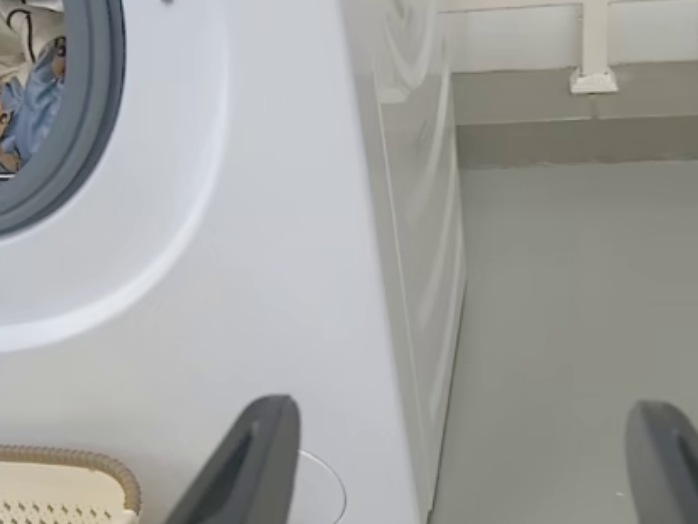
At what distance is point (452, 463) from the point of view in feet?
2.327

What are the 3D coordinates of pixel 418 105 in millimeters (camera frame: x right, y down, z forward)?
(52, -113, 605)

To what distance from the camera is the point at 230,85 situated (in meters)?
0.454

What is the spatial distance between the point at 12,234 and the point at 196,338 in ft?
0.446

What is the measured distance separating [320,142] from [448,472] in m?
0.356

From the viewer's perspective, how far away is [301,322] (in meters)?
0.527

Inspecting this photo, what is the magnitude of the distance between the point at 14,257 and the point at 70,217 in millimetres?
56

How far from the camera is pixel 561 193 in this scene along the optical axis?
3.698 feet

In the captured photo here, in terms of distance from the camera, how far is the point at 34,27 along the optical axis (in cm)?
61.9

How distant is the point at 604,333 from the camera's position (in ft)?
2.737

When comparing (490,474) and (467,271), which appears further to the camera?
(467,271)

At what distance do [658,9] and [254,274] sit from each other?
96.3cm

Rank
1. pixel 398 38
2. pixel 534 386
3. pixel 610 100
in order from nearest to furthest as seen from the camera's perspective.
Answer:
pixel 398 38 → pixel 534 386 → pixel 610 100

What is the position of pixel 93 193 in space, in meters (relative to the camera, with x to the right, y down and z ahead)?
(-0.152, -0.041, 0.529)

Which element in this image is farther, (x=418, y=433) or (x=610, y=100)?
(x=610, y=100)

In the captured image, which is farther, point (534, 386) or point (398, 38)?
point (534, 386)

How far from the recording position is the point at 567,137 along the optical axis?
1182 millimetres

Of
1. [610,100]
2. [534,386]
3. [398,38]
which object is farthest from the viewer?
[610,100]

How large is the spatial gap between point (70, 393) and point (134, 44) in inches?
10.09

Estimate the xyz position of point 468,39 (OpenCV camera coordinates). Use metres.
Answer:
(0.185, -0.334, 1.257)

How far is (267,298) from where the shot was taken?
52.2 centimetres

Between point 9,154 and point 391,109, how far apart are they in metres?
0.300

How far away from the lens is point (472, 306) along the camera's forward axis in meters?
0.921
